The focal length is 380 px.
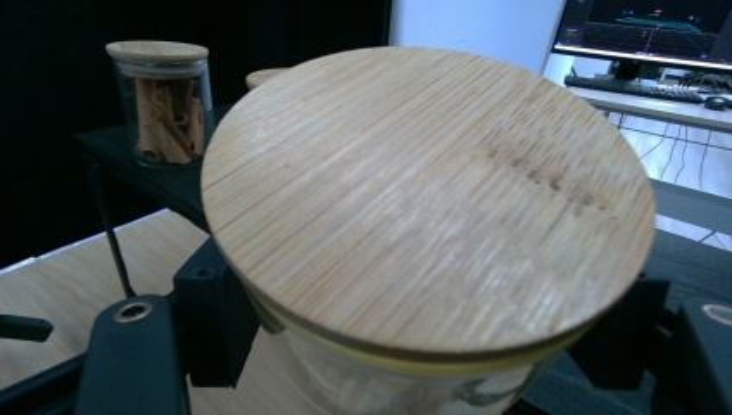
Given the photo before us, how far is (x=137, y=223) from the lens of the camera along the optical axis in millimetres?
595

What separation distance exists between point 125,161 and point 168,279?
24.4 centimetres

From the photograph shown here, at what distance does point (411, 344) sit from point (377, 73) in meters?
0.05

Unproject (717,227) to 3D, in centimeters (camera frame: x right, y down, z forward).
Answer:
(144.1, 7.9, 151.8)

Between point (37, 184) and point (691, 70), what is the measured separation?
7.253ft

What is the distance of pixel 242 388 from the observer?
36.6 cm

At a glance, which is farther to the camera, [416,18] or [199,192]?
[416,18]

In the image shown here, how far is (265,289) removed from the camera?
37 mm

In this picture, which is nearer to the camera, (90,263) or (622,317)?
(622,317)

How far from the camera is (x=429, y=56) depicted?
0.232 ft

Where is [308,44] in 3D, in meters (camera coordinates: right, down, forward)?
(-0.235, -0.689, 1.571)

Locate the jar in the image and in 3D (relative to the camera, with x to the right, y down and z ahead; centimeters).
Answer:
[427, 199], at (0.8, -0.1, 4.5)

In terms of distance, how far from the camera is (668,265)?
0.22m

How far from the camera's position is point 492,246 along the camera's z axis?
4.1 centimetres

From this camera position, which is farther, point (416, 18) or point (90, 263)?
point (416, 18)

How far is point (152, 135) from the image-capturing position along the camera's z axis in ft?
0.92

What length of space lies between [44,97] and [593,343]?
136.7cm

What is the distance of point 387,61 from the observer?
0.226 feet
